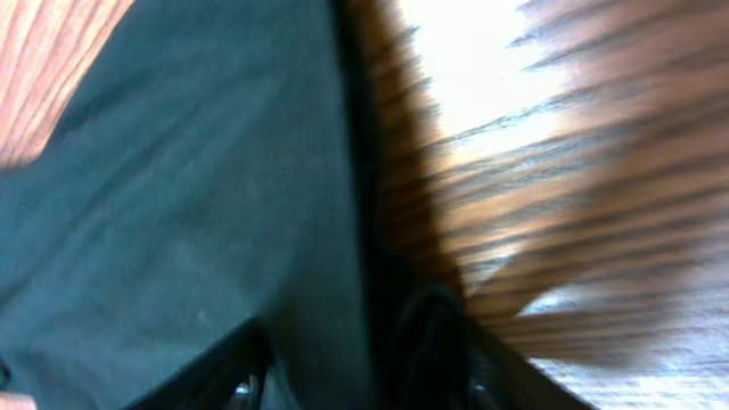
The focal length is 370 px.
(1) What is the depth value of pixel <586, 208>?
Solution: 0.070 meters.
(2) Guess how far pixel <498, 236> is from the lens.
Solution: 0.080 meters.
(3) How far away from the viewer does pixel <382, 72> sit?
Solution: 0.077 meters.
